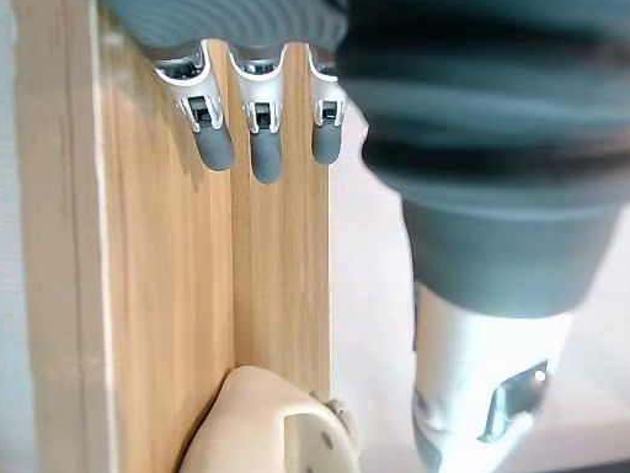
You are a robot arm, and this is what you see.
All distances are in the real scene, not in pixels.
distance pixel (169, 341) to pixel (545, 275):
0.109 m.
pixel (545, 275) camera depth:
0.061 m.
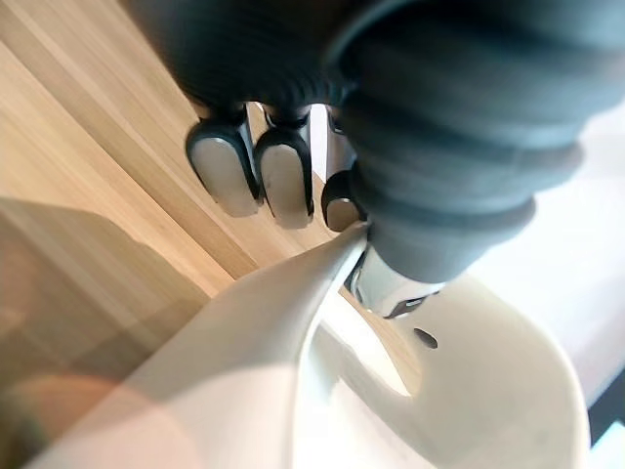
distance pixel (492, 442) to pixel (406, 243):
0.116 m.
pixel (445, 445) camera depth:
0.149 m.
